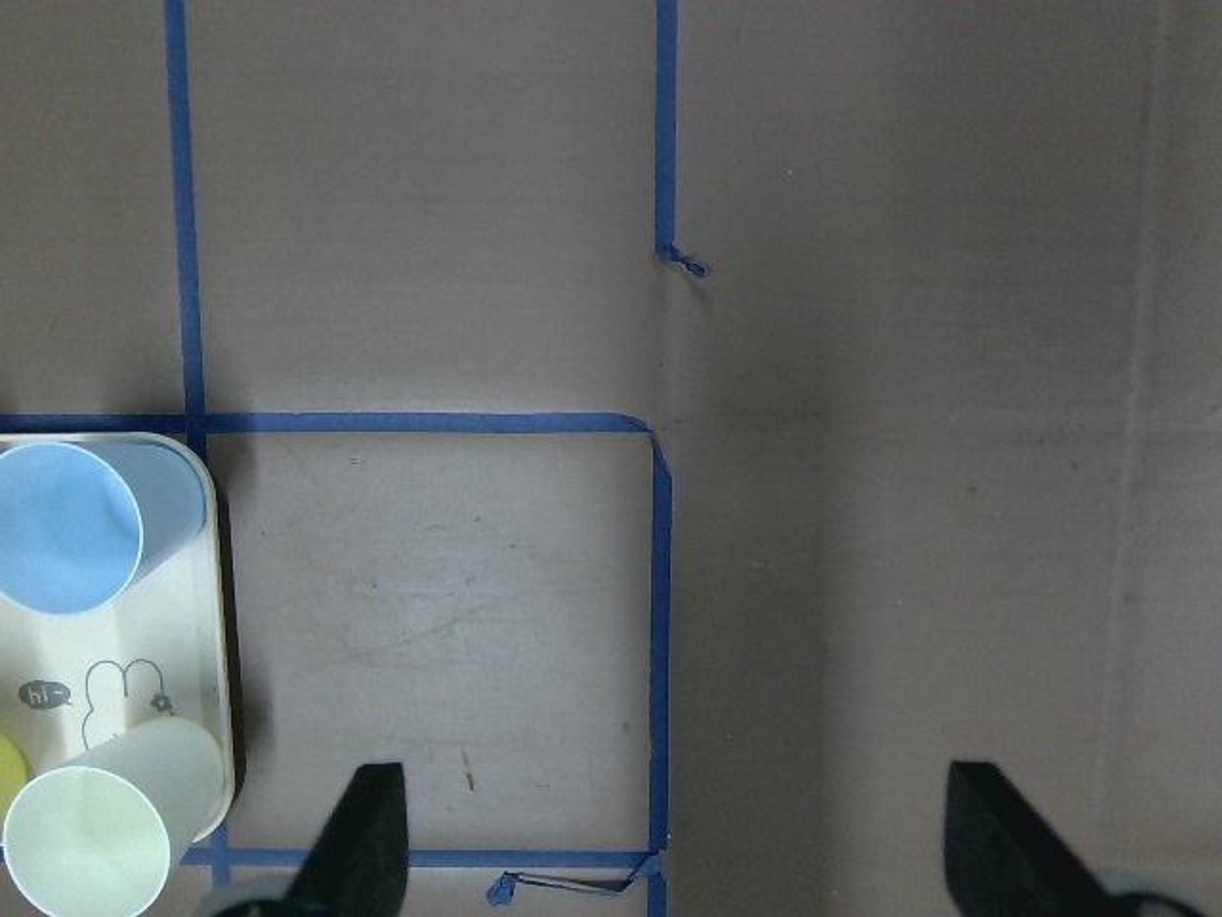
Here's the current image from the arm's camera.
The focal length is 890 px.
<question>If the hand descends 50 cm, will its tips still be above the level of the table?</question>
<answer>No</answer>
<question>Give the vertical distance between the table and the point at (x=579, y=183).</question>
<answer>0.0 cm</answer>
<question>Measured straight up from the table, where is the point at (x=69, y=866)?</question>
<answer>6.1 cm</answer>
